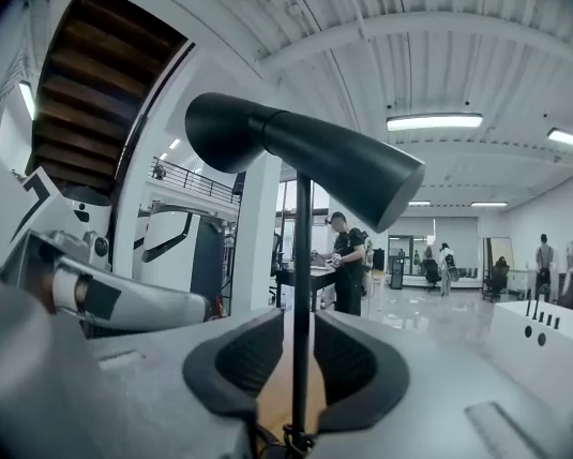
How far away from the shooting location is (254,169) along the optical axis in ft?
4.598

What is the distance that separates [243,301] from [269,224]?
0.687m

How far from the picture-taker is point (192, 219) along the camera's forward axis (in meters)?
1.274

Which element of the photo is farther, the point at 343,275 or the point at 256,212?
the point at 343,275

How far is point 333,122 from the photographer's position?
6.757 ft

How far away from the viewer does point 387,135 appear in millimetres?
2062

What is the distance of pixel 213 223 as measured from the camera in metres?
1.446

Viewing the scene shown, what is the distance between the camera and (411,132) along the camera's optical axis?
72.43 inches

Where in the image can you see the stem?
(299, 257)

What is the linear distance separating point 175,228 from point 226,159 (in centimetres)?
129.3

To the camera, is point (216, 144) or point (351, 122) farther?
point (351, 122)

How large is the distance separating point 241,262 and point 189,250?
45.2cm

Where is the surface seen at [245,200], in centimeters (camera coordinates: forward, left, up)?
(140.1, 36.0, 25.9)

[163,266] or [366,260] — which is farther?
[366,260]

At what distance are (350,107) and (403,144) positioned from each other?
3.913 ft

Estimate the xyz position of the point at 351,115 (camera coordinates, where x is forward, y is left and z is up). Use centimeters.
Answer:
(184.8, -87.8, 158.0)

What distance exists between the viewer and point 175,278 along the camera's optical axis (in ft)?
3.744

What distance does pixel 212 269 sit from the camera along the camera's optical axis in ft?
4.663
